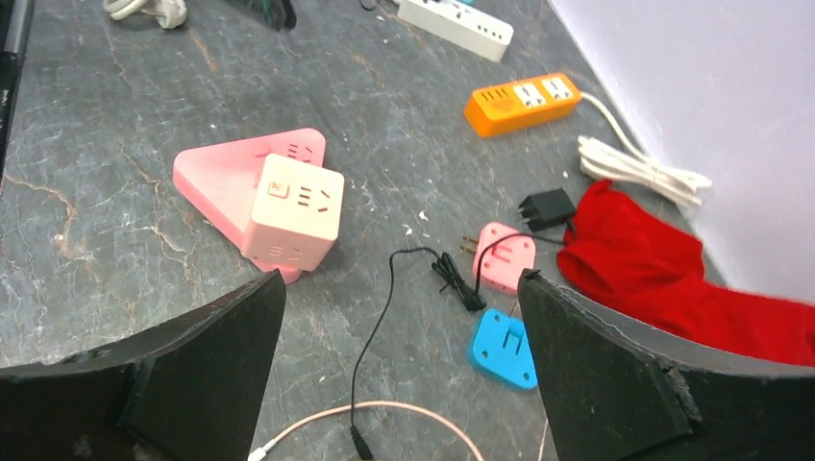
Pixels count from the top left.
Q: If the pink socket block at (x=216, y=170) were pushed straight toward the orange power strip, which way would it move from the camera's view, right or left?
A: right
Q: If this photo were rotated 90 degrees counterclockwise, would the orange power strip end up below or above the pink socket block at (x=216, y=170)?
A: above
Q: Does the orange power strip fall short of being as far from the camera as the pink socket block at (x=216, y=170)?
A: no
